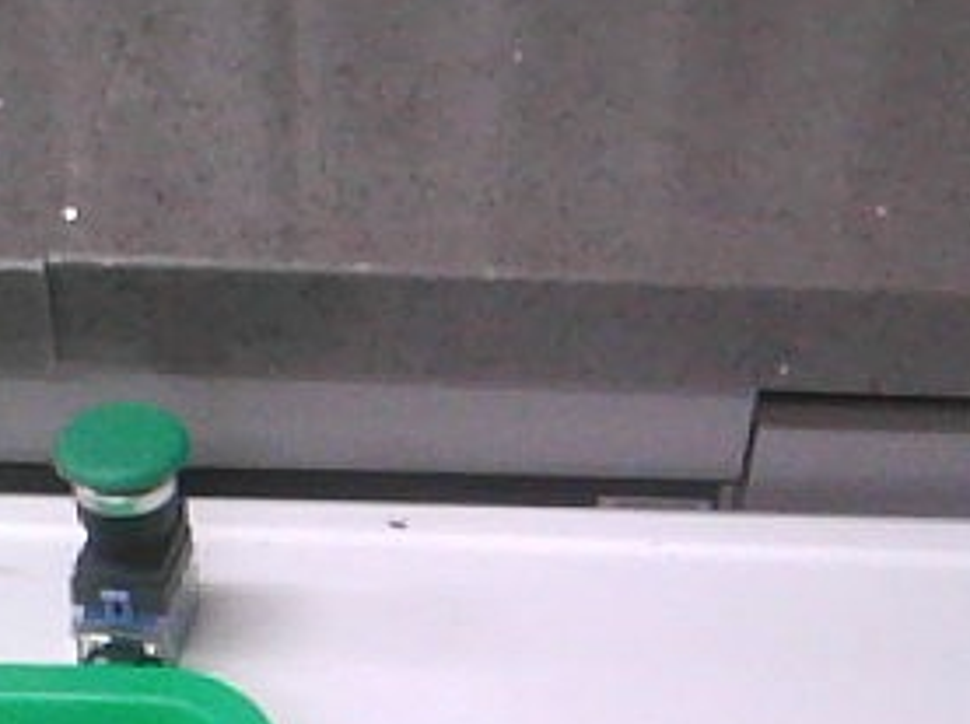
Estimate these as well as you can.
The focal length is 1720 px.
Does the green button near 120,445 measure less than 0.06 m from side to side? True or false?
True

